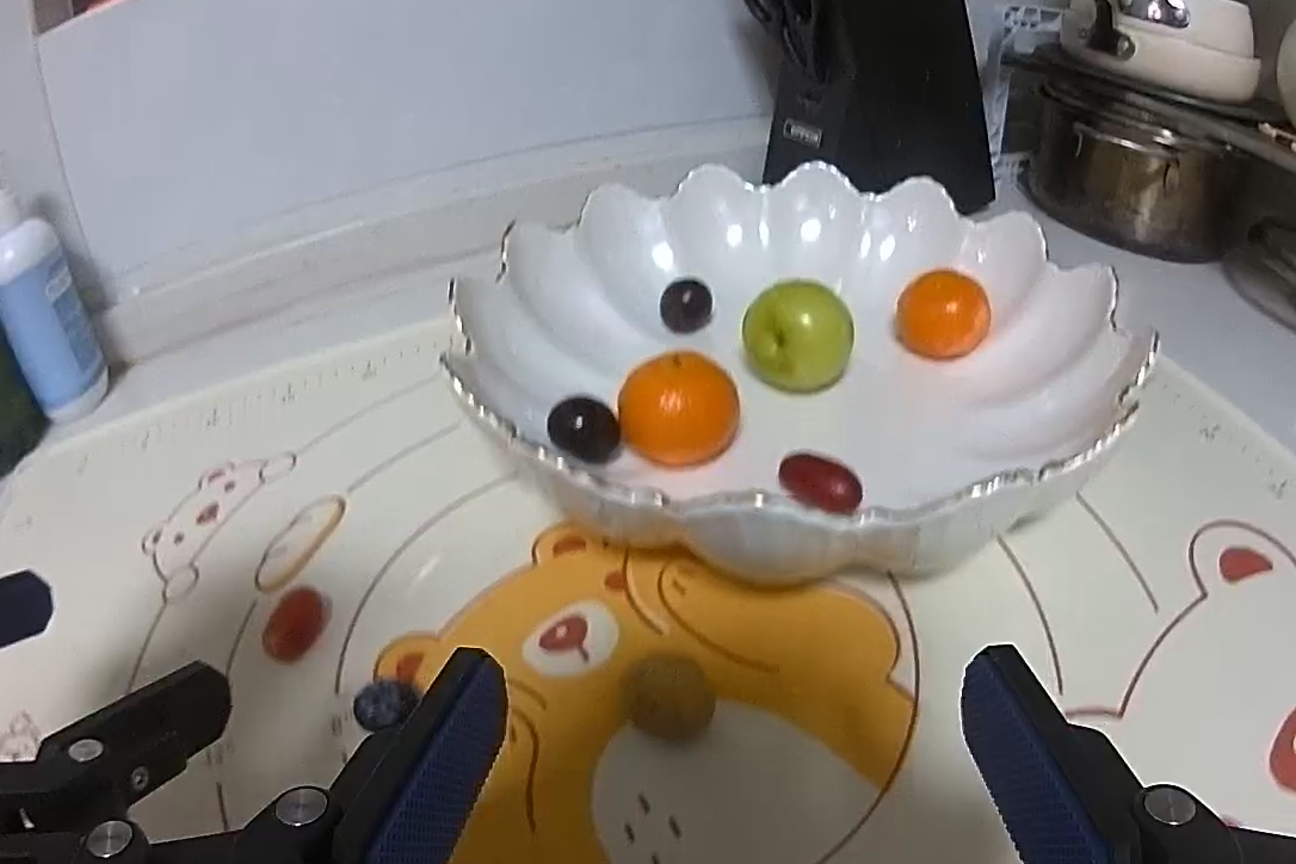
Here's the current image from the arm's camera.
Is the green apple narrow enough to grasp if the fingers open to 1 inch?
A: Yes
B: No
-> B
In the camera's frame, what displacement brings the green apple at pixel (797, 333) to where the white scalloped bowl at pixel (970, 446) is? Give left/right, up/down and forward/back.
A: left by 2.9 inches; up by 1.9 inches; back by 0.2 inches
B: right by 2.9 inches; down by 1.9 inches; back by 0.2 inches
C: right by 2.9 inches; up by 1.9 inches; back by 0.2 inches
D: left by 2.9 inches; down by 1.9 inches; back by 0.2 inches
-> B
